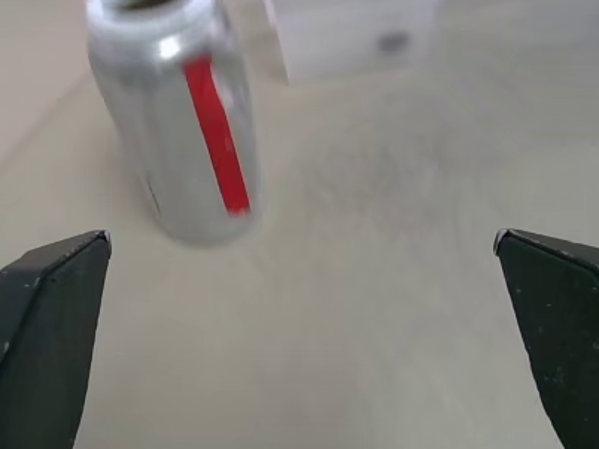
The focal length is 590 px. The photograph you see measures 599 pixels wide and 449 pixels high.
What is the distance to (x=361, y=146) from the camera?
29.0 cm

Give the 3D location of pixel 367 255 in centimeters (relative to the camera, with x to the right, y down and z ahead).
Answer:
(2.8, 1.3, 25.0)

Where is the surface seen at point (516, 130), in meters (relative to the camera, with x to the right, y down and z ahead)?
(0.101, -0.044, 0.285)

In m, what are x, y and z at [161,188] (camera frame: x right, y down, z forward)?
(-0.058, -0.015, 0.244)

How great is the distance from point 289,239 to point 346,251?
0.084 feet

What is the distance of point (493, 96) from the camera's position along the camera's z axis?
0.30 m

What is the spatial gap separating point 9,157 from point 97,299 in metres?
0.27

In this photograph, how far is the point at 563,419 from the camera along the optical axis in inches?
3.47

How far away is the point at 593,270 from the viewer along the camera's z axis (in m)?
0.08

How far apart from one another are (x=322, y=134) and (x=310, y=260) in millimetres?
77

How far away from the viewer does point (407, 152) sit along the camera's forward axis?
0.28 meters

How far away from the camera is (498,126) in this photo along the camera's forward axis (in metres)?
0.29

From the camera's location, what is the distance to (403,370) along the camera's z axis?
0.21m

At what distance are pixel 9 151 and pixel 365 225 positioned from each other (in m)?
0.21

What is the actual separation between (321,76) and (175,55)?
139mm

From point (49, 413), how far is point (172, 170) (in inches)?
6.78

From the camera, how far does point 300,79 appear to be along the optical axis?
325 mm

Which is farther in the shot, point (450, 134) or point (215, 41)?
point (450, 134)

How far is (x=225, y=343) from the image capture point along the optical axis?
227 mm
